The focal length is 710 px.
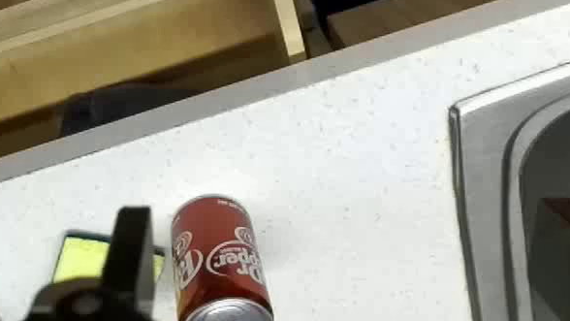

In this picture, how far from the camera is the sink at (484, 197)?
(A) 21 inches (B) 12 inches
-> (A) 21 inches
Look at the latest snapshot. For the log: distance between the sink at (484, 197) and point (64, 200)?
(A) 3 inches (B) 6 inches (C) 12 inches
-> (C) 12 inches
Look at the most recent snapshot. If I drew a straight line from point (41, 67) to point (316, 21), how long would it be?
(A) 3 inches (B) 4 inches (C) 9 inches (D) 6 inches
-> (C) 9 inches
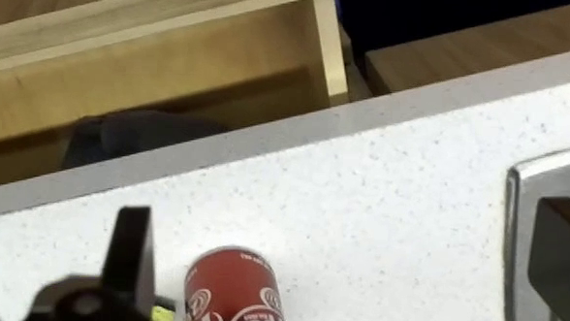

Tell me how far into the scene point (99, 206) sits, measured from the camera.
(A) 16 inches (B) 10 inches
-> (A) 16 inches
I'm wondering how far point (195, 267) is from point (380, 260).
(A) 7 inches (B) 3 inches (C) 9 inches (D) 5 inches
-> (D) 5 inches
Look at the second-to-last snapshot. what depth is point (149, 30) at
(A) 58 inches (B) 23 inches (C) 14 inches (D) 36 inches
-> (B) 23 inches
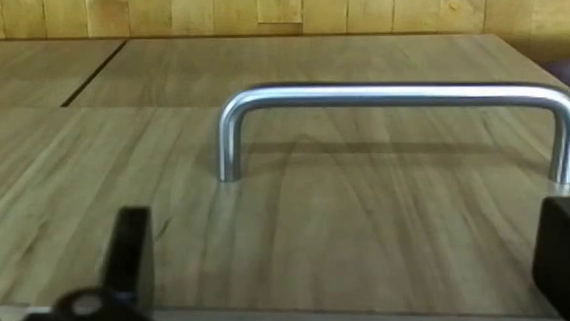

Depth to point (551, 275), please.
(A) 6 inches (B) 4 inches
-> (A) 6 inches
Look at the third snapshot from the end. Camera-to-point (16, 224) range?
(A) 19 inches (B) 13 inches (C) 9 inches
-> (A) 19 inches
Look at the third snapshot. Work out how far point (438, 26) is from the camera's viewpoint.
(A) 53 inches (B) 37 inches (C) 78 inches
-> (B) 37 inches
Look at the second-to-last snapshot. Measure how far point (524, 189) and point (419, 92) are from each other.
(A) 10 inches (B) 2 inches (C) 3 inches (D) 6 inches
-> (C) 3 inches
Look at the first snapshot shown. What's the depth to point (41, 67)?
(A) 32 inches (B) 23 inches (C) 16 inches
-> (B) 23 inches
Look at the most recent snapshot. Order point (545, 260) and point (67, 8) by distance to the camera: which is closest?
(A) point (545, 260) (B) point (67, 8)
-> (A) point (545, 260)
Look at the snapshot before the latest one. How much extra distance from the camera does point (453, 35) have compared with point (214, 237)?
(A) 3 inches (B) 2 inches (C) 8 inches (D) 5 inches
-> (D) 5 inches
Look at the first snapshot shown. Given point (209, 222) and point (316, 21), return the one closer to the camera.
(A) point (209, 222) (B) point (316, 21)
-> (A) point (209, 222)
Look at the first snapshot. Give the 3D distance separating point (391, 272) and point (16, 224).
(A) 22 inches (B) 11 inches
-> (B) 11 inches
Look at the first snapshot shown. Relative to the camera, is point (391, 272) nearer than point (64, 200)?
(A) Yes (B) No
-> (B) No
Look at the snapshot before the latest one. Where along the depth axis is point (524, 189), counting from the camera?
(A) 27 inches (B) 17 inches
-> (B) 17 inches
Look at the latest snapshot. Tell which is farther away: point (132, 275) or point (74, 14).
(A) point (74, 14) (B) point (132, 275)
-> (A) point (74, 14)
